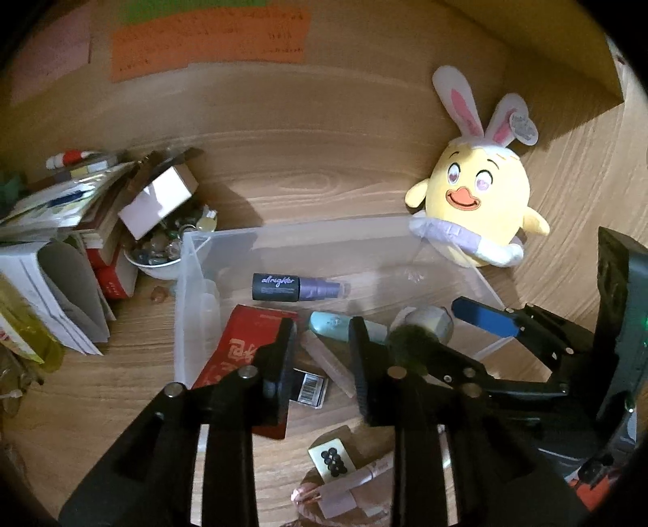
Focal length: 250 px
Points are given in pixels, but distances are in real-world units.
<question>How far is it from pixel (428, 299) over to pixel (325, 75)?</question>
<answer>Close to 28.2 centimetres.</answer>
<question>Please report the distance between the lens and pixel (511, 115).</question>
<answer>The depth is 23.0 centimetres.</answer>
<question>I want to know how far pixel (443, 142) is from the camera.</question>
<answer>Maybe 32.0 centimetres.</answer>
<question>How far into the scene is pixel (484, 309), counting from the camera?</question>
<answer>Pixel (484, 309) sits about 15.7 centimetres away.</answer>
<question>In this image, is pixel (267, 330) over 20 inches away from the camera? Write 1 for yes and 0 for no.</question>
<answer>0</answer>
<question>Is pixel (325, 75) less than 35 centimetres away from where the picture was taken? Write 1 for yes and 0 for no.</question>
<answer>1</answer>
